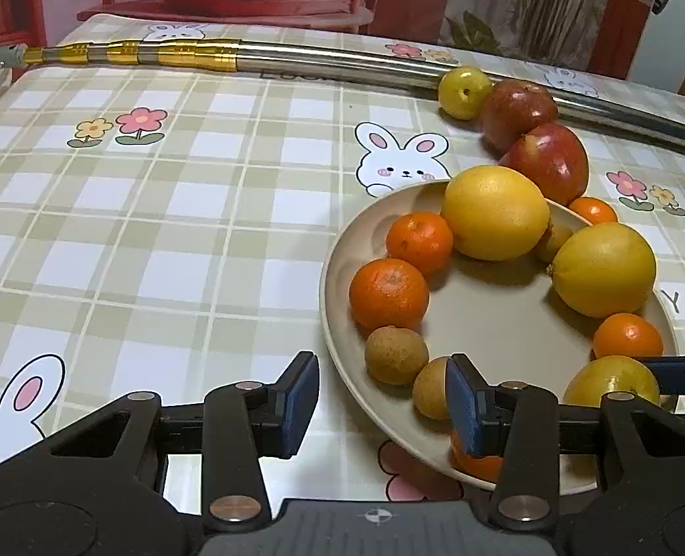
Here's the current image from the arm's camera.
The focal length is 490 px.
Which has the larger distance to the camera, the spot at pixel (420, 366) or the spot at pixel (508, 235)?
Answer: The spot at pixel (508, 235)
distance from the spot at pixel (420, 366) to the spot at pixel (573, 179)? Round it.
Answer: ~18 cm
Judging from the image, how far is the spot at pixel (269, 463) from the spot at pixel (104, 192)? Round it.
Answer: ~21 cm
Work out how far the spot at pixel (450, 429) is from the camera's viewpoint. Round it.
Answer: ~20 cm
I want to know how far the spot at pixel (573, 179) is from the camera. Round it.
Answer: ~30 cm
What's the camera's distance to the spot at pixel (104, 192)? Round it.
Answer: ~29 cm
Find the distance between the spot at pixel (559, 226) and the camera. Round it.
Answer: ~28 cm
